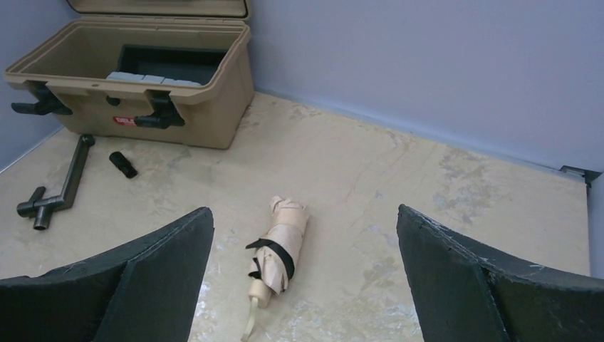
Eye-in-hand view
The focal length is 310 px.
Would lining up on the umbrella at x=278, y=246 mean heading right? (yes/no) no
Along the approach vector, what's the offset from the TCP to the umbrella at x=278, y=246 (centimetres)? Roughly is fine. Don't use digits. fifteen centimetres
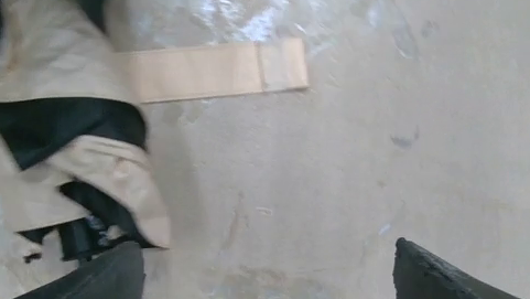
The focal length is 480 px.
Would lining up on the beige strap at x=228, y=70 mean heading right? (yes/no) no
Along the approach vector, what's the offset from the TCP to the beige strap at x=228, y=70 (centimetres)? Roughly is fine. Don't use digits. sixteen centimetres
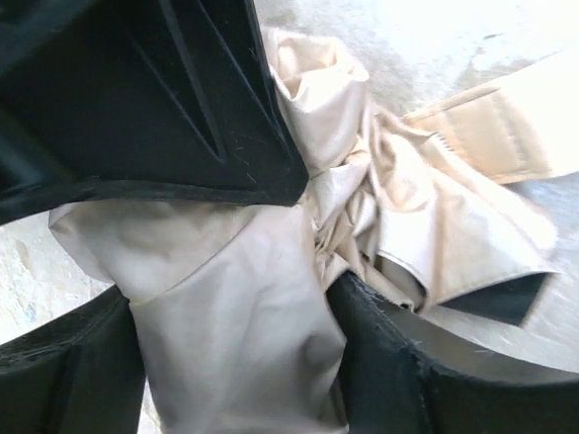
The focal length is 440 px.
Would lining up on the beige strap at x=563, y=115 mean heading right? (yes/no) yes
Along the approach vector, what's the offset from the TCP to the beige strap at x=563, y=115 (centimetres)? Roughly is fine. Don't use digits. three centimetres
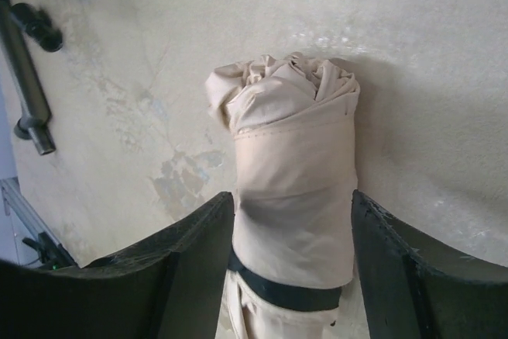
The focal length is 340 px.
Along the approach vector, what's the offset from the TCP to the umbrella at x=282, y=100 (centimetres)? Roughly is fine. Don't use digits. four centimetres
